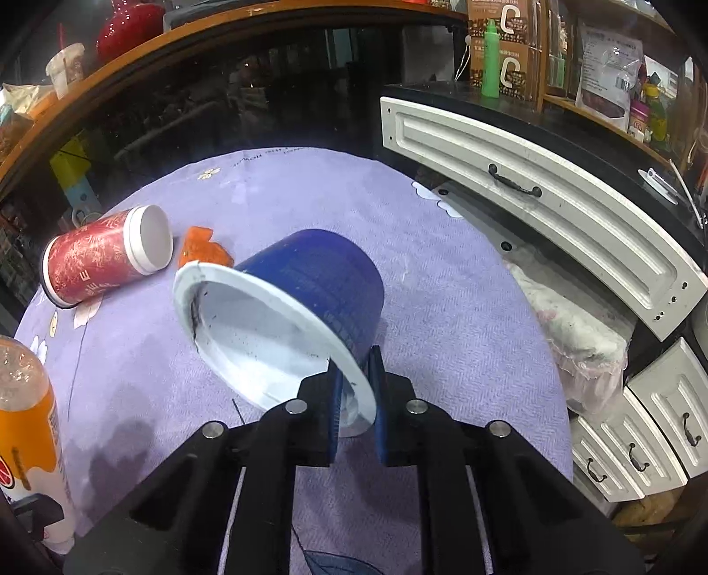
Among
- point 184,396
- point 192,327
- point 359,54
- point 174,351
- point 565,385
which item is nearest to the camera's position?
point 192,327

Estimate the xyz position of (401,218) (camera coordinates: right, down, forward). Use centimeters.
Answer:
(3.9, -5.6, 21.6)

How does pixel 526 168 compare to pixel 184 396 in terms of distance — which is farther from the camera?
pixel 526 168

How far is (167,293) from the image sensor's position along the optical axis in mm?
193

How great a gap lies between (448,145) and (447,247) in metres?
0.417

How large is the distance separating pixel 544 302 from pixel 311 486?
52.1 cm

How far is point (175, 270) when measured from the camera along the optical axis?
0.693 ft

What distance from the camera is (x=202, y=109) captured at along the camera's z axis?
1.294m

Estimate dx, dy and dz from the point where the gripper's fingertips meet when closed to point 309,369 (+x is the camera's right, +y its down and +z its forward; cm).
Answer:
(-2.3, 0.5, 0.2)

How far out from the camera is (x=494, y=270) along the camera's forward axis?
171mm

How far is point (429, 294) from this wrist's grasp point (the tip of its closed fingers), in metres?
0.067

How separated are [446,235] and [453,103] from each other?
0.413 metres

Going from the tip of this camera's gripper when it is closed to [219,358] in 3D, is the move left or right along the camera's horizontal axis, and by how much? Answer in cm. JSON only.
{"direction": "left", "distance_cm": 6.8}

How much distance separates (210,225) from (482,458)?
286mm

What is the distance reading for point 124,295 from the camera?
0.200m

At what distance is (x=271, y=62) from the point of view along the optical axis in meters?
1.359

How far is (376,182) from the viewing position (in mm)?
258

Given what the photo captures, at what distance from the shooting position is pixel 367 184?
25.7cm

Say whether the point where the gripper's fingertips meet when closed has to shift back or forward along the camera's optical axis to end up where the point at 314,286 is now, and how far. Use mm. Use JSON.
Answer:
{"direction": "back", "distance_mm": 38}

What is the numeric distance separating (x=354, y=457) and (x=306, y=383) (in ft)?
0.170

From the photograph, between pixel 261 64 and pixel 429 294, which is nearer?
pixel 429 294

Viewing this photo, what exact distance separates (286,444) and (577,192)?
18.65 inches

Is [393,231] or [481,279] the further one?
[393,231]

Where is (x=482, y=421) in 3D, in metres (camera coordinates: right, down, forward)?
(0.063, 0.067, 0.112)

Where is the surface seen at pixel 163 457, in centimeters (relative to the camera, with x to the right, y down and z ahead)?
(-11.3, 10.2, 10.8)

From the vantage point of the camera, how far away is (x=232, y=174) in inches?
12.84

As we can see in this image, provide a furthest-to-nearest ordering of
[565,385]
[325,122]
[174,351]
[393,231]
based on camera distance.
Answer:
[325,122]
[565,385]
[393,231]
[174,351]
